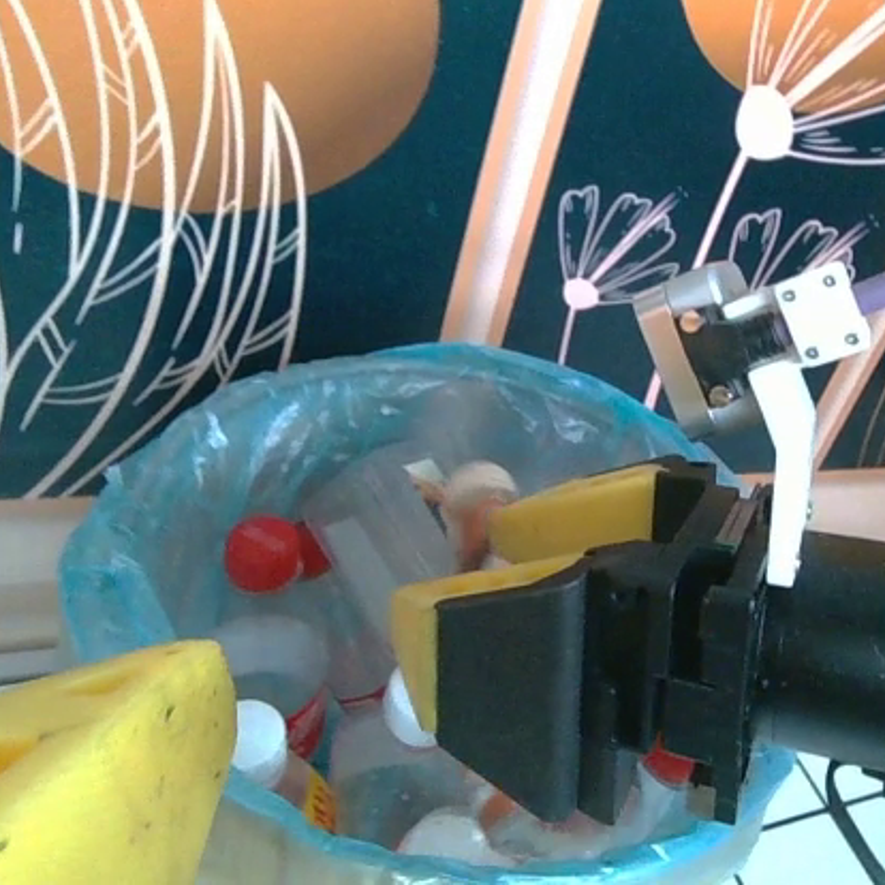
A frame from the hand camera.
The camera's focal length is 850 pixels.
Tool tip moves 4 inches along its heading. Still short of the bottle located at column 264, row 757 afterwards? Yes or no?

Yes.

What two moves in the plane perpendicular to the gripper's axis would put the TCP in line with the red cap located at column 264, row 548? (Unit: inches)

5.0 inches to the left; 5.7 inches down.

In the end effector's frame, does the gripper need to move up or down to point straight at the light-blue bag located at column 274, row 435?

Down.

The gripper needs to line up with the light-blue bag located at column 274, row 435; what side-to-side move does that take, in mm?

134 millimetres to the left.

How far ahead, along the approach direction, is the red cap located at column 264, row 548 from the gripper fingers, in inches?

Approximately 8.3 inches.

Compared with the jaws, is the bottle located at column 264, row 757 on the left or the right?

Left.

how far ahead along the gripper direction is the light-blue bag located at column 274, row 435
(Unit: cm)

Approximately 25.9 centimetres.

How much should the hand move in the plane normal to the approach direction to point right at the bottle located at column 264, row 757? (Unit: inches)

4.4 inches to the left; 7.4 inches down.

